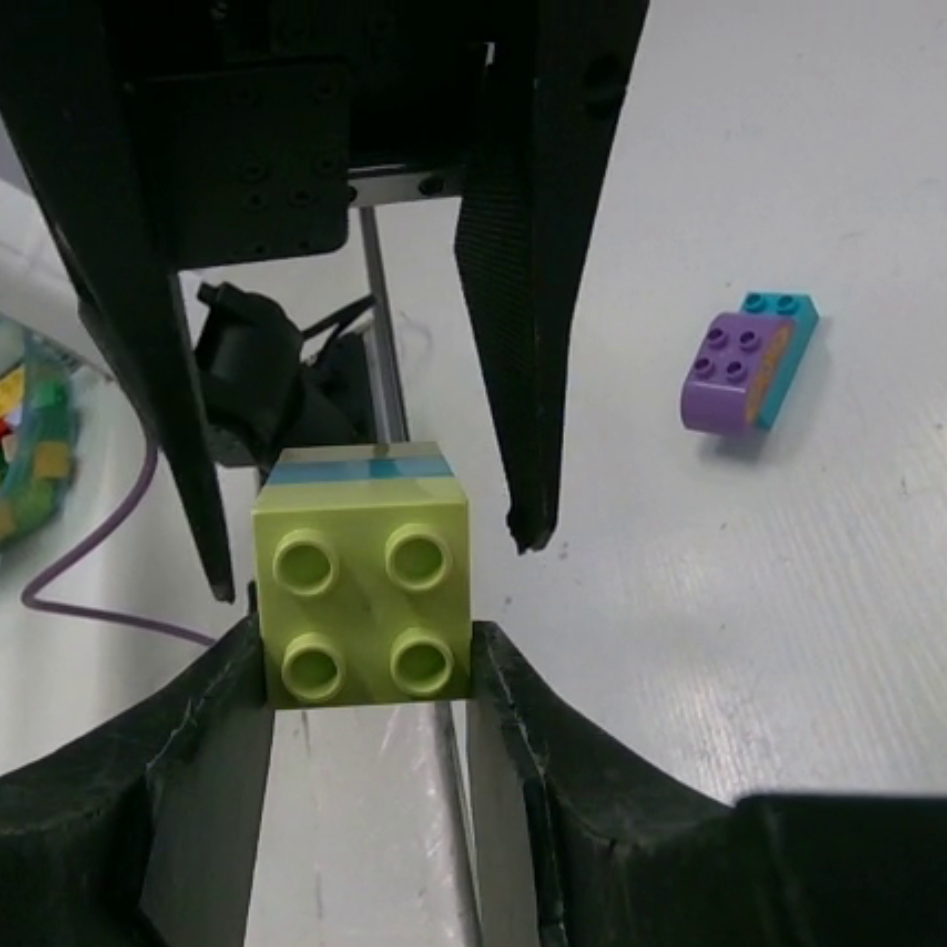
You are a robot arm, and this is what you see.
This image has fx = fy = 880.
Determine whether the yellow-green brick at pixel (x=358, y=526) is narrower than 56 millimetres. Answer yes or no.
Yes
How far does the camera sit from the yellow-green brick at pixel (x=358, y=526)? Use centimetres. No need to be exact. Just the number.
13
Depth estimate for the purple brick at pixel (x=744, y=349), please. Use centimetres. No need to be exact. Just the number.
39
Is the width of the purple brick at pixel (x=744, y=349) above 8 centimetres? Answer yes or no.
No
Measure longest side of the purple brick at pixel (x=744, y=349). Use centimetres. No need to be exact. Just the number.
6
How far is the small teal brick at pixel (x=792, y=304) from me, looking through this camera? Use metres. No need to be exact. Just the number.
0.41
